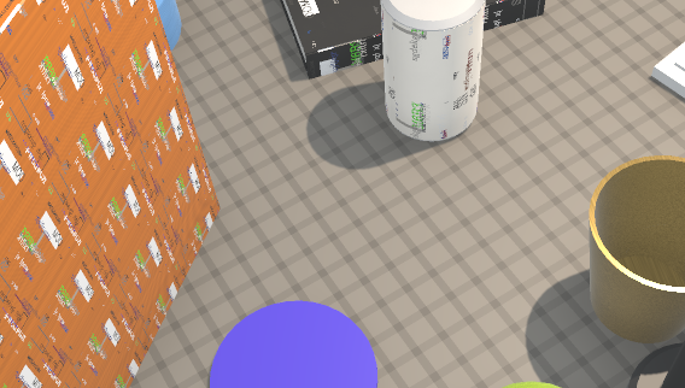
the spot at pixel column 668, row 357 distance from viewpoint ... 22.1 in
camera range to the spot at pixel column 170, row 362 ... 24.3 in
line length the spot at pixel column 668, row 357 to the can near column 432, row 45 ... 9.1 in
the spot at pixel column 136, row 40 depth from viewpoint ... 19.8 in
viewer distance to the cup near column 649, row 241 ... 24.4 in
